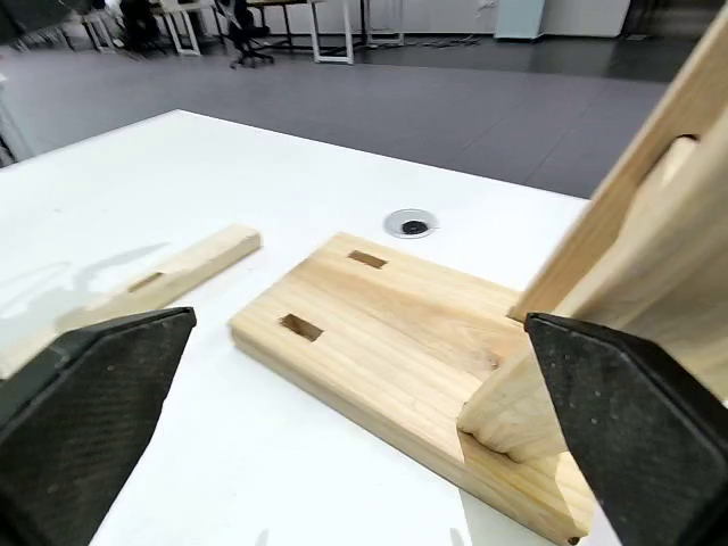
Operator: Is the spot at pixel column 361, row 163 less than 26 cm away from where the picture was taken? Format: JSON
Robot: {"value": false}
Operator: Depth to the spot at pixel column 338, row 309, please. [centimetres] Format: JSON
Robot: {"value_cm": 25.5}
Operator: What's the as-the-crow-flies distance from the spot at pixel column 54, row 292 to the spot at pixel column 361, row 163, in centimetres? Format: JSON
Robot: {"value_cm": 38.6}
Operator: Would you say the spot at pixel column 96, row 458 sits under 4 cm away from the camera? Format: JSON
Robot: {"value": false}
